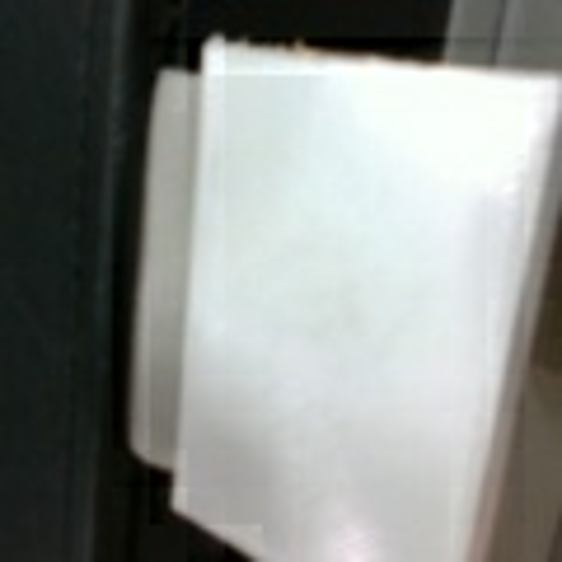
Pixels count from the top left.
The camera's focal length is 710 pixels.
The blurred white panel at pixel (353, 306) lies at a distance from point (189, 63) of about 3.3 centimetres.
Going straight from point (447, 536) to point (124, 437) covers 4.2 centimetres.
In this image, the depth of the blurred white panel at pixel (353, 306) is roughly 5.4 centimetres.
